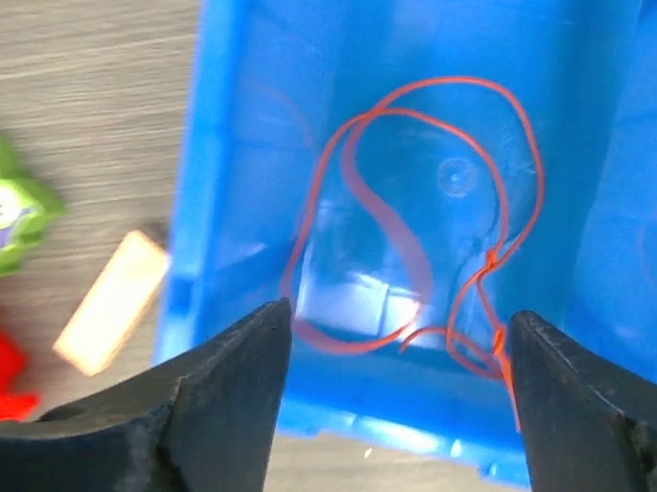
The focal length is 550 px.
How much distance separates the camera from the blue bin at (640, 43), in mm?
Approx. 223 millimeters.
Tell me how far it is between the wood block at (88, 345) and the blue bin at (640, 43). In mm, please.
Approx. 289 millimeters.
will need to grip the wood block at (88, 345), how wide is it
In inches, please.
Approx. 1.1 inches.
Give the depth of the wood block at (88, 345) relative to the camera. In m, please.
Approx. 0.267 meters.
